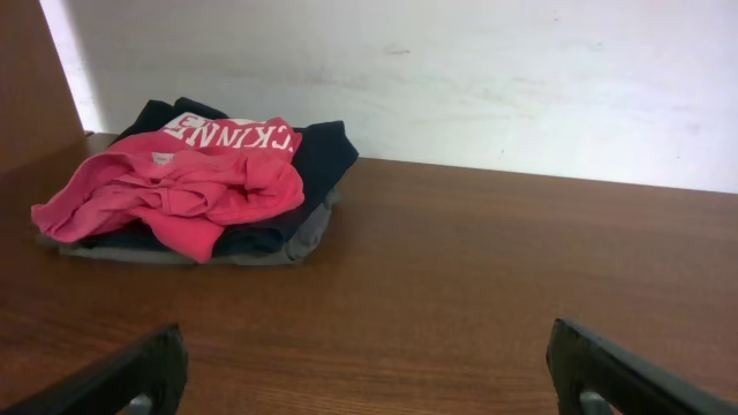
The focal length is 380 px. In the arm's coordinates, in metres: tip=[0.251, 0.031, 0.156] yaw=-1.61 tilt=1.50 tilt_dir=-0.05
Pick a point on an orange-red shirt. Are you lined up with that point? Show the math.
Orange-red shirt: at (186, 186)
Where the gripper would land if lowered straight down: below the picture
Gap right in the picture ≈ -0.155 m
Gap up in the picture ≈ 0.228 m
Picture right, in the arm's axes = (cos(yaw), sin(yaw)) = (cos(-1.61), sin(-1.61)) = (-0.039, -0.999)
Picture up, in the arm's axes = (-sin(yaw), cos(yaw)) = (0.999, -0.039)
Move = gap right × picture right + gap up × picture up = -0.155 × (-0.039, -0.999) + 0.228 × (0.999, -0.039) = (0.234, 0.146) m
New position = tip + move = (0.251, 0.031) + (0.234, 0.146) = (0.485, 0.177) m
Length of the move = √(0.234² + 0.146²) = 0.276 m
Lined up (within 0.02 m)? 0.276 ≥ 0.02, so no
